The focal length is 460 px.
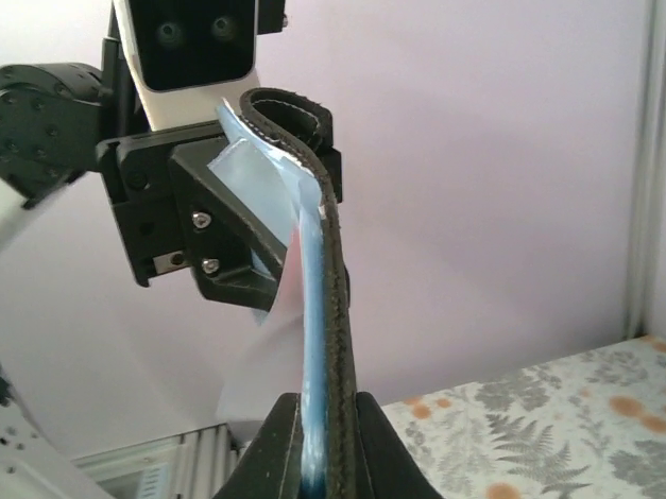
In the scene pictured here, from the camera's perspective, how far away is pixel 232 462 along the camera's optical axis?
2.265 feet

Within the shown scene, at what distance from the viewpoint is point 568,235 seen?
2.349ft

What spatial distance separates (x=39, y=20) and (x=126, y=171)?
49.1 cm

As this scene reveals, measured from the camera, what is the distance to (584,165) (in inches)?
26.56

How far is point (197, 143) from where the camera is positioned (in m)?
0.167

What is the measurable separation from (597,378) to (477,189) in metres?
0.351

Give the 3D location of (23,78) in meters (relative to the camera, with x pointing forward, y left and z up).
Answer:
(0.224, 0.155, 0.086)

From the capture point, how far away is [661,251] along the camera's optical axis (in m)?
0.723

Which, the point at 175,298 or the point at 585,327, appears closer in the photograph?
the point at 175,298

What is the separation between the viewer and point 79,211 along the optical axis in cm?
59.4

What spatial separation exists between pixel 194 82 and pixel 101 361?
0.640m

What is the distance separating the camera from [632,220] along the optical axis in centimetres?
72.4

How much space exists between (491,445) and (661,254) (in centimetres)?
40.9

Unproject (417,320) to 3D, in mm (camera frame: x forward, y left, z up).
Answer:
(734, -136, -113)

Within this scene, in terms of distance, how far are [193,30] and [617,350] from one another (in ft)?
2.701

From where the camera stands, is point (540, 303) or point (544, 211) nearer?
point (544, 211)

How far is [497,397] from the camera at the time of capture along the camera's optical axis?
0.708 m

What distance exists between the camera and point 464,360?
779mm

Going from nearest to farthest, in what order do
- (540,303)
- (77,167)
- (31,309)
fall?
1. (77,167)
2. (31,309)
3. (540,303)

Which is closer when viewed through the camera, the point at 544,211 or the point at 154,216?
the point at 154,216

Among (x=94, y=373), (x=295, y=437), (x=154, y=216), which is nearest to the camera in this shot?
(x=295, y=437)

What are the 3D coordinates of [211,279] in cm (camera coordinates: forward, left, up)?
(18.0, 4.8, -1.2)

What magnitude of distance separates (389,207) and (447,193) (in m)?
0.087
